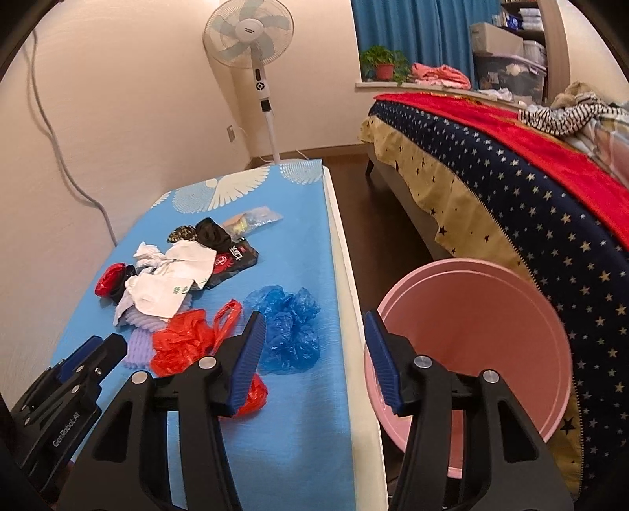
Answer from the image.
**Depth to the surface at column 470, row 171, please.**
13 inches.

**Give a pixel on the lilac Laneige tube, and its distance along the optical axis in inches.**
No lilac Laneige tube in this image.

